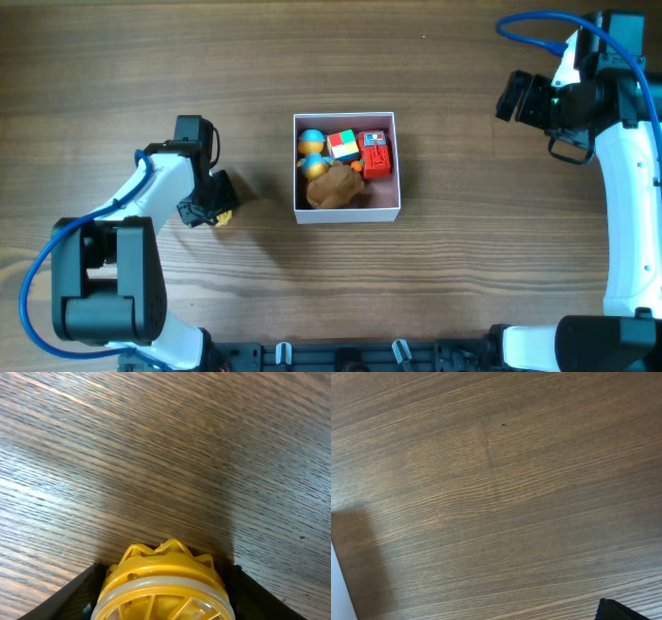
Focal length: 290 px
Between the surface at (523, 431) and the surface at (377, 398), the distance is 7 inches.
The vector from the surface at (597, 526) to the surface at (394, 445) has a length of 10 inches.
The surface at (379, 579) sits 13 inches from the camera.
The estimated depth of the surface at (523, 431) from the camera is 13 inches.
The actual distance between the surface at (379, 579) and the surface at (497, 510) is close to 7 inches.
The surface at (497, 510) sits 13 inches from the camera.
